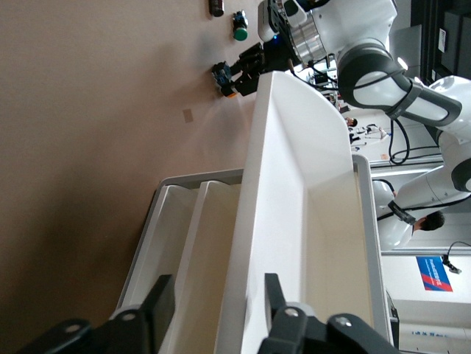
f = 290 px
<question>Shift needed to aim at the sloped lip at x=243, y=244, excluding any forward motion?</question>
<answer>Right 14 millimetres, up 28 millimetres</answer>
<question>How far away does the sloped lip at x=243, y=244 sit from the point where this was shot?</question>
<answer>156 millimetres</answer>
